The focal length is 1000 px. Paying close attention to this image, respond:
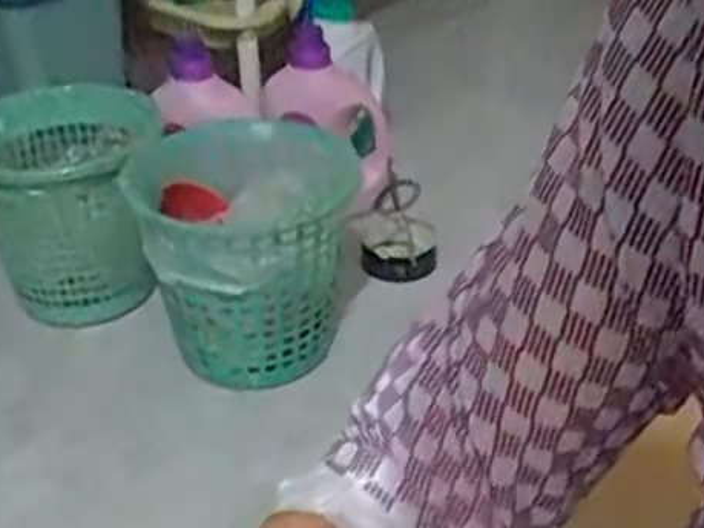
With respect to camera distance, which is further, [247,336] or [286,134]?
[286,134]

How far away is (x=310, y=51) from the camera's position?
1.373m

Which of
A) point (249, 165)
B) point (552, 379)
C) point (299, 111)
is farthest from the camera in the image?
point (299, 111)

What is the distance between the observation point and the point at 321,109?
131.9cm

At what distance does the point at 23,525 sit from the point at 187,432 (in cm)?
19.2

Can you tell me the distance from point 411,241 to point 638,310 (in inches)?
39.72

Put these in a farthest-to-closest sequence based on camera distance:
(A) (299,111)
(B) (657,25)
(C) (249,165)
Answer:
(A) (299,111) → (C) (249,165) → (B) (657,25)

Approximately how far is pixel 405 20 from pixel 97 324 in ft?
2.894

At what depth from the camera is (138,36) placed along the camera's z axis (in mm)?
1495

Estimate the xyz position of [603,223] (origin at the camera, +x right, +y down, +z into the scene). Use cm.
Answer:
(7.4, -1.2, 29.6)

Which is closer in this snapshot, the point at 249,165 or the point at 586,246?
the point at 586,246

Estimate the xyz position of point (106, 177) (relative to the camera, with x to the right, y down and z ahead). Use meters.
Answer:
(-0.277, -0.098, 1.125)

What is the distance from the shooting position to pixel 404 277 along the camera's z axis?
1.280 m

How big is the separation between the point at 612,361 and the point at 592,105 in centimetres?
8.0

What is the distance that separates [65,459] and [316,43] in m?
0.658

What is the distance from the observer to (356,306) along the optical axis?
121.9 cm

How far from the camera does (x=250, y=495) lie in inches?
40.83

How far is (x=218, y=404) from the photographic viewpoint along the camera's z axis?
1.109 m

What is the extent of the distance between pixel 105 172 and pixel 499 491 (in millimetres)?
872

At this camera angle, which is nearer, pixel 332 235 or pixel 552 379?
pixel 552 379

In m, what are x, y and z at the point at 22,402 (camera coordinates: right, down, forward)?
(-0.372, 0.157, 1.124)

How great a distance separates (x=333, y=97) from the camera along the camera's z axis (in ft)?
4.382

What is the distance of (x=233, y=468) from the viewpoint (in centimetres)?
105.0
